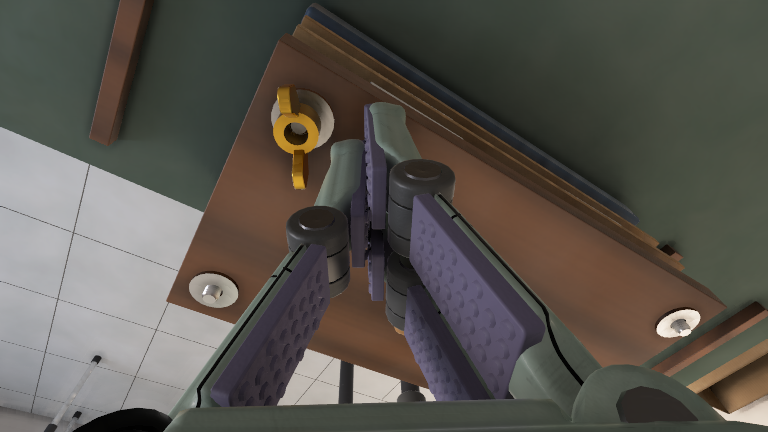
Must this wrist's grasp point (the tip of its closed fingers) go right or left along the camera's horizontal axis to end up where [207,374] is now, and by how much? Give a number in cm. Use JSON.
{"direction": "left", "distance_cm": 2.2}

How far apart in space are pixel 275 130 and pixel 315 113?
0.053ft

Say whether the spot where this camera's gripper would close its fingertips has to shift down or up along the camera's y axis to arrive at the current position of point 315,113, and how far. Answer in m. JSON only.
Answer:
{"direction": "up", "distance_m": 0.027}

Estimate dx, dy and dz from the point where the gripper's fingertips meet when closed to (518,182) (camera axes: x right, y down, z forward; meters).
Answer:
(0.065, -0.004, 0.043)

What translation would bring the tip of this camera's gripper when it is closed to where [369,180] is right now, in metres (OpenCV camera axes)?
(0.002, 0.001, -0.024)

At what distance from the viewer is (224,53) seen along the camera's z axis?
0.801 feet

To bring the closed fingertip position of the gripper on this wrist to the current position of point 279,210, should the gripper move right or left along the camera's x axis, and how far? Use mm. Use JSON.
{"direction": "left", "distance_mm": 42}

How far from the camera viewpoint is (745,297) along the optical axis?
39.0cm

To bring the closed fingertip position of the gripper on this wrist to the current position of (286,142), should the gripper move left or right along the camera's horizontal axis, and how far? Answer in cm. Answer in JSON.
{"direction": "left", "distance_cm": 3.0}

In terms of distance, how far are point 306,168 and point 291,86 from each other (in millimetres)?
31

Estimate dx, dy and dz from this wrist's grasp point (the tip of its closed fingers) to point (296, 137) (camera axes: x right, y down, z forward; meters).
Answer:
(-0.028, -0.019, 0.018)

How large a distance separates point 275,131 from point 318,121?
0.052ft

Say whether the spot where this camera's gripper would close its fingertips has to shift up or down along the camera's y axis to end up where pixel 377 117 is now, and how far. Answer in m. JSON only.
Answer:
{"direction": "up", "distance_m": 0.019}

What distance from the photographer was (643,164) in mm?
301

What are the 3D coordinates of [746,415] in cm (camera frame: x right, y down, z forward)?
(142.3, 78.3, 153.6)

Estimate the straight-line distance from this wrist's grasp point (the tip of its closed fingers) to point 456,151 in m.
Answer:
0.052

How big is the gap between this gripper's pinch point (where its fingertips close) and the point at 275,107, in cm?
5.0

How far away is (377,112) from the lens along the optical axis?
0.395 ft

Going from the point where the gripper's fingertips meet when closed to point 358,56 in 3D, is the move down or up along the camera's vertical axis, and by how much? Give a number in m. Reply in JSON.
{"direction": "up", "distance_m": 0.071}

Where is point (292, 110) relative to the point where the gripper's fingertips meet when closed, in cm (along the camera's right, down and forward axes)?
(-2.4, -2.3, -0.4)
